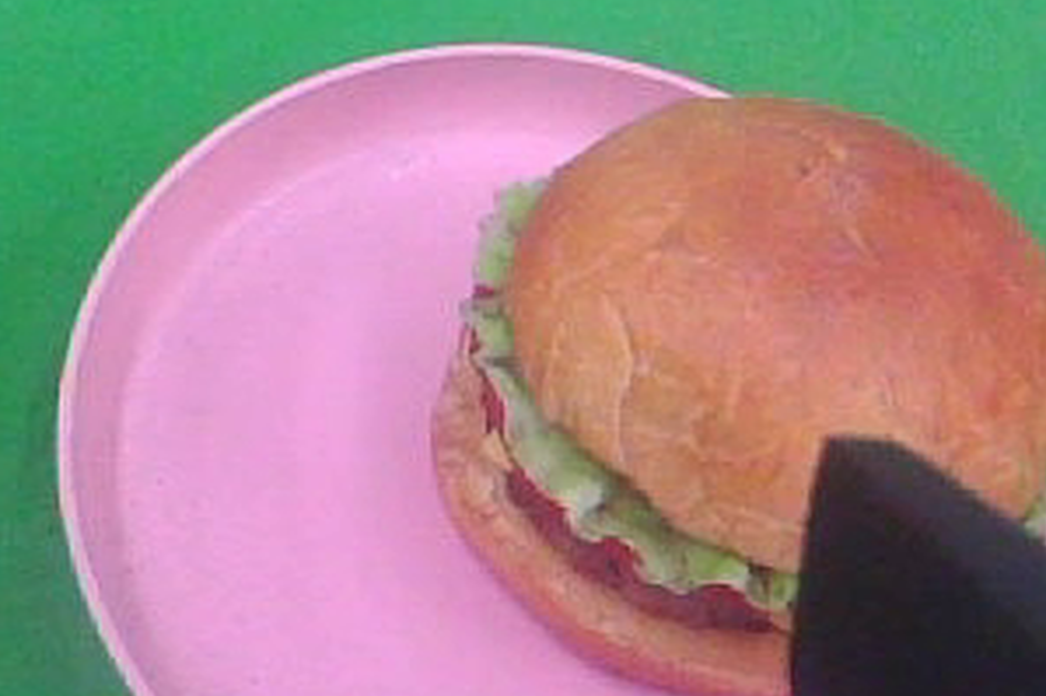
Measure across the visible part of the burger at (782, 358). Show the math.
Physical span ≈ 12.9 cm
Opposite edges: (476, 552), (1011, 214)
Apparent span = sqrt((1011 - 476)^2 + (552 - 214)^2) = 633 px
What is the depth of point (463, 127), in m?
0.457
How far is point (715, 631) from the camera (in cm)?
35.5
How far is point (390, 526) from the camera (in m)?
0.386
